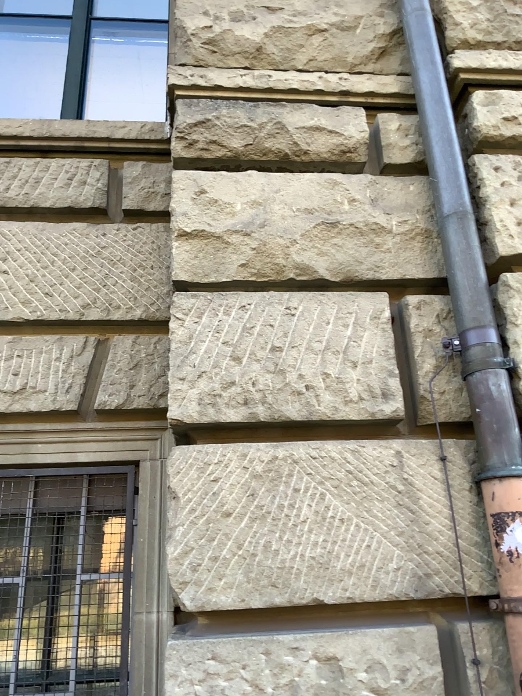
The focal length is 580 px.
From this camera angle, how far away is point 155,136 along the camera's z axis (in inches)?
100

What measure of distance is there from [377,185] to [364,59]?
0.67 metres

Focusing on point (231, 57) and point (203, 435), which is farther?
point (231, 57)

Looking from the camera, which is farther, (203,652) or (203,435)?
(203,435)

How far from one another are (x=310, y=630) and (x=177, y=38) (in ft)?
7.39

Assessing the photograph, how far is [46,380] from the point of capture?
2119 mm

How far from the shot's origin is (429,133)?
208cm

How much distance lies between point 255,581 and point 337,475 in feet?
1.22

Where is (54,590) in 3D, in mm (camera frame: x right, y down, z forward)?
(-772, 936, 2164)

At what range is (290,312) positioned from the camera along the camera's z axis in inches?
73.6

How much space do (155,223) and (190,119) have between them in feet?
1.54

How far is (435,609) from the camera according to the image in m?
1.66

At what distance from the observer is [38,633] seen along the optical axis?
2.11 m

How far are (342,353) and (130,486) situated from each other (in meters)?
0.95

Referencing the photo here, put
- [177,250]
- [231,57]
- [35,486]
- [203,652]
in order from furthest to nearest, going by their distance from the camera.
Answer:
1. [231,57]
2. [35,486]
3. [177,250]
4. [203,652]

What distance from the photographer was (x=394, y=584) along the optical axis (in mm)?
1590

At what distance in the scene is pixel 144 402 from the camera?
214 cm

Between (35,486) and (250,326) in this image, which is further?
(35,486)

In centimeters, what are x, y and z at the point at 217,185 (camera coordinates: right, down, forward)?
(-15, -56, 207)

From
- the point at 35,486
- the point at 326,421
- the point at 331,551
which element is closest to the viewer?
the point at 331,551

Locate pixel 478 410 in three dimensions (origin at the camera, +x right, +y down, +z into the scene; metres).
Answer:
(0.65, 0.21, 1.71)

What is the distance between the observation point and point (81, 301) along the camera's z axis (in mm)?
2244

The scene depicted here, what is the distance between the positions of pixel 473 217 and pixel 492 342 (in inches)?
19.1
